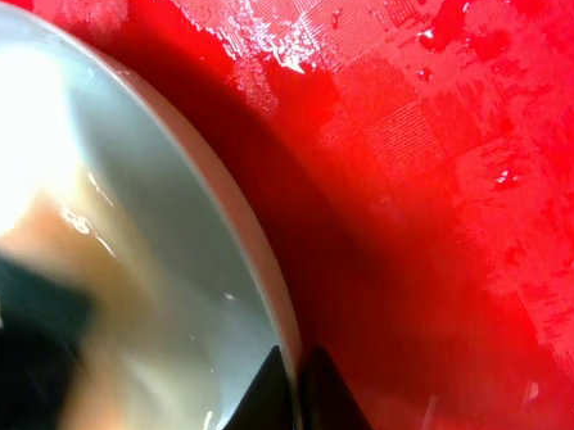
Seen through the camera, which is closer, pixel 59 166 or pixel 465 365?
pixel 465 365

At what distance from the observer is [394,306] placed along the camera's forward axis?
0.088 meters

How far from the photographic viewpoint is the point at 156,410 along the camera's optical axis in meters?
0.131

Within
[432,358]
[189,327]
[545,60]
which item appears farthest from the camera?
[189,327]

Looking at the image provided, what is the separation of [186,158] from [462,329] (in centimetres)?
6.9

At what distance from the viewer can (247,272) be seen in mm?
100

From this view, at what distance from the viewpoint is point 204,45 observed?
9.3 centimetres

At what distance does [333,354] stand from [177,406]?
0.058 meters

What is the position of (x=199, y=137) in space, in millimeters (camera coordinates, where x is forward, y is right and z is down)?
(99, -20, -18)

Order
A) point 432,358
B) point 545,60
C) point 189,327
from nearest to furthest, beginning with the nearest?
point 545,60
point 432,358
point 189,327

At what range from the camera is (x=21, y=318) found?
12.6 cm

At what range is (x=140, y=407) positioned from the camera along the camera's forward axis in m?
0.133

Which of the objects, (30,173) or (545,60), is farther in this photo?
(30,173)

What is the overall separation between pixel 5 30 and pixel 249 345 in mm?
111

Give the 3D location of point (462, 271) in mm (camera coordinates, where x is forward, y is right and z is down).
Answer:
(79, 34, 11)

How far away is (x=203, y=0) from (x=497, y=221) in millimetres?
75

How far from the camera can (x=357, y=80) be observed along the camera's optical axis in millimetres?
79

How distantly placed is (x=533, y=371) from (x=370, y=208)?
4.4 cm

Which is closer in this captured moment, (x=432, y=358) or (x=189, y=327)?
(x=432, y=358)

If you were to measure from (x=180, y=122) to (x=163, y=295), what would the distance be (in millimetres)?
50

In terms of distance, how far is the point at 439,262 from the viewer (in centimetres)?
8.1

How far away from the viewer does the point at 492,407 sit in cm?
8.4

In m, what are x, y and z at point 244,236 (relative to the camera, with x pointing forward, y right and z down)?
(0.094, -0.009, 0.005)
